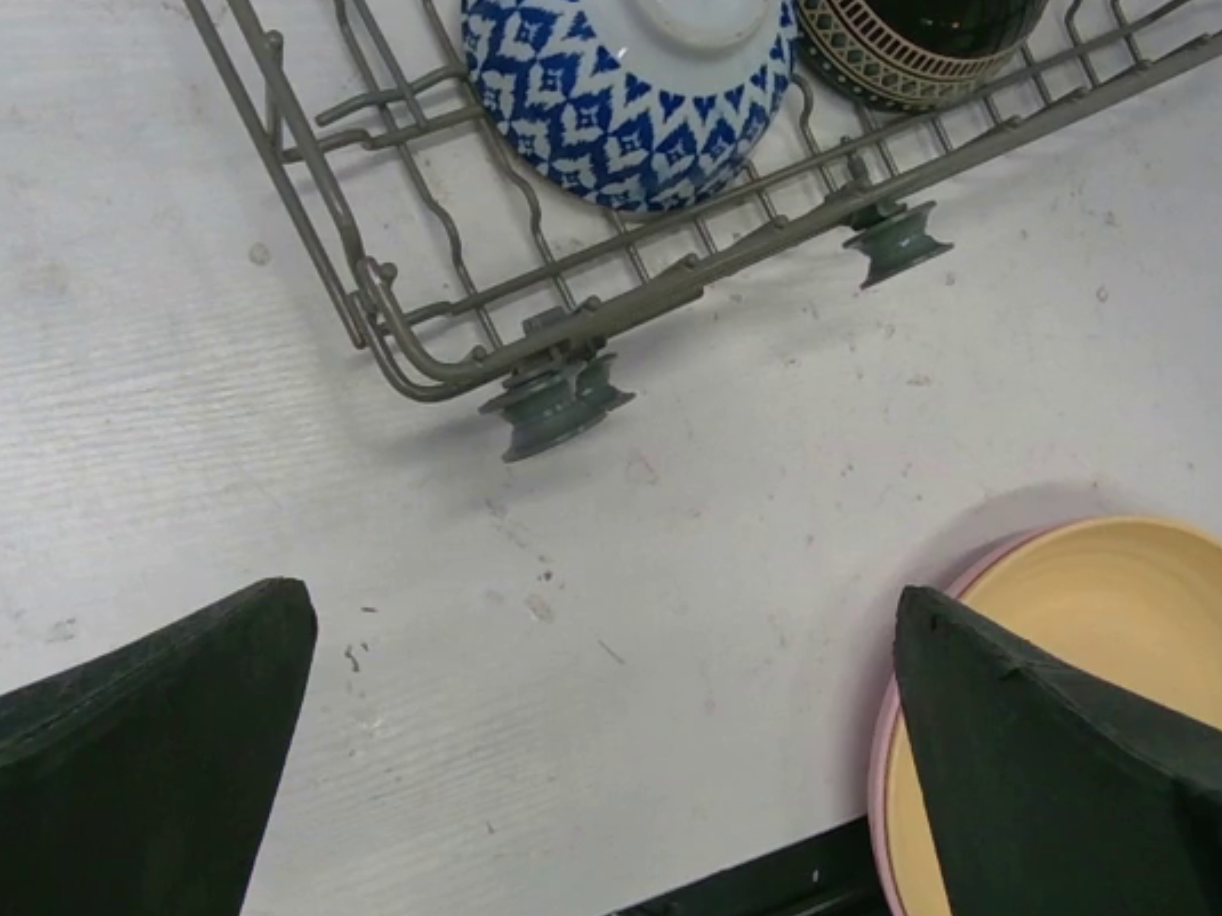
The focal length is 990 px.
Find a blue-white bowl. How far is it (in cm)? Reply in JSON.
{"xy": [629, 21], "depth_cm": 28.7}
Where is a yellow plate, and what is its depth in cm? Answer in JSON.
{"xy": [1127, 592], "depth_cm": 39.4}
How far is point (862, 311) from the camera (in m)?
0.381
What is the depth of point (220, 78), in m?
0.307
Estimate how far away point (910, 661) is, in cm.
14.1
